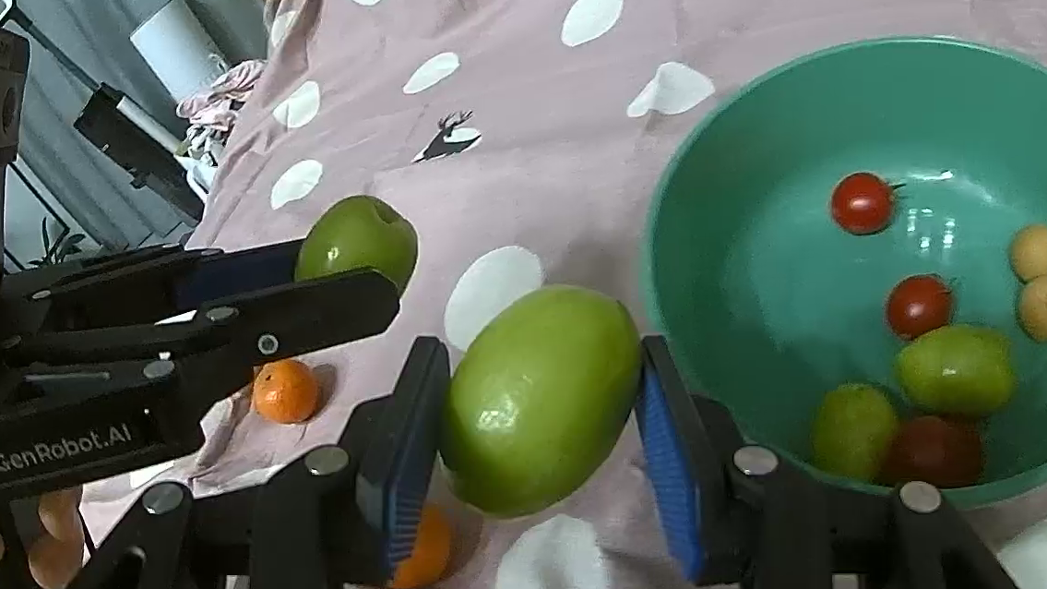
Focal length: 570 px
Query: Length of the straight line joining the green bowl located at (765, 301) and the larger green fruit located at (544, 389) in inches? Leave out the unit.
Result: 7.2
